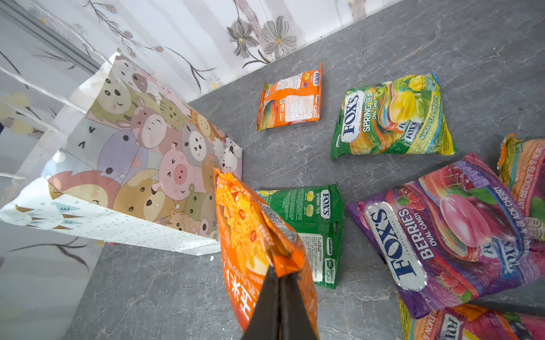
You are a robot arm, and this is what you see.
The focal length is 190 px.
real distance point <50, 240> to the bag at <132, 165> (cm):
60
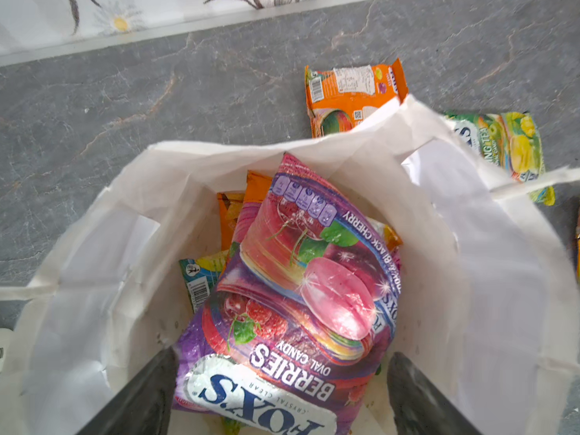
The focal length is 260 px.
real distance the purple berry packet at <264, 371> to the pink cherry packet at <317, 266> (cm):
6
